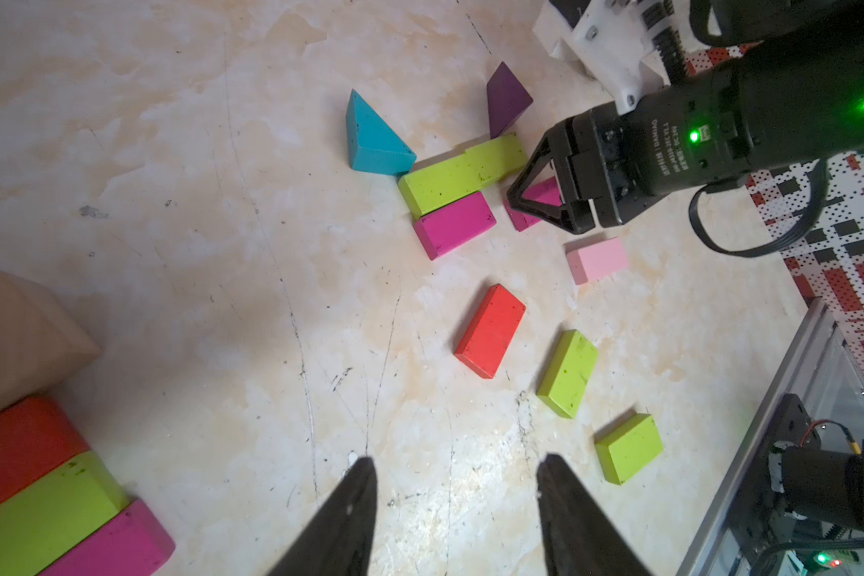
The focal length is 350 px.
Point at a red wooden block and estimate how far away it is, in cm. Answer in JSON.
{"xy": [480, 350], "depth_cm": 24.4}
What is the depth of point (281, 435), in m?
0.195
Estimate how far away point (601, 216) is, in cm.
21.1
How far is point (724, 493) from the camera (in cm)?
33.8
